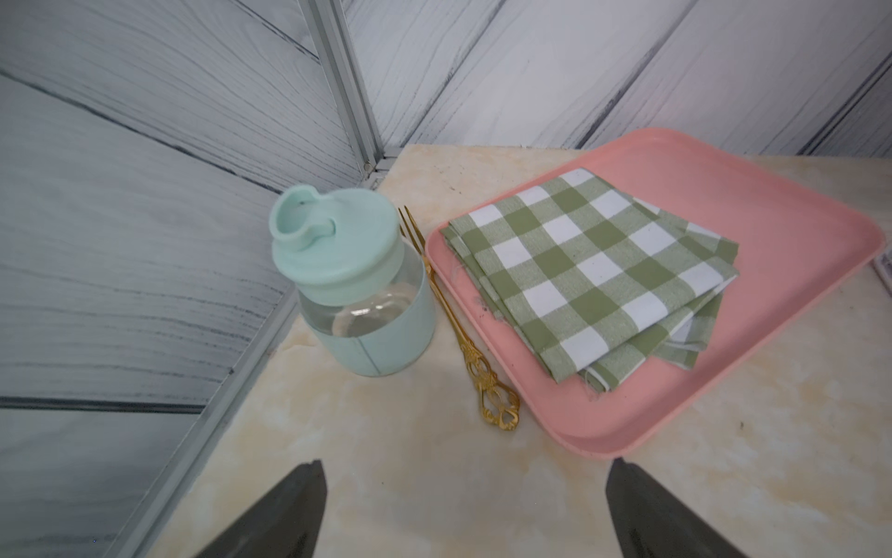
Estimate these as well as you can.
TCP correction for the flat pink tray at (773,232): Right 25.5 cm / up 1.7 cm.
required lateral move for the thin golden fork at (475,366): Right.
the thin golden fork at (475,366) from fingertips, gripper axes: Right 1.3 cm / down 4.6 cm / forward 10.4 cm.
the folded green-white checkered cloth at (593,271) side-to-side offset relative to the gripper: Right 10.1 cm.
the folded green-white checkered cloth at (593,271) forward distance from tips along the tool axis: 15.2 cm.
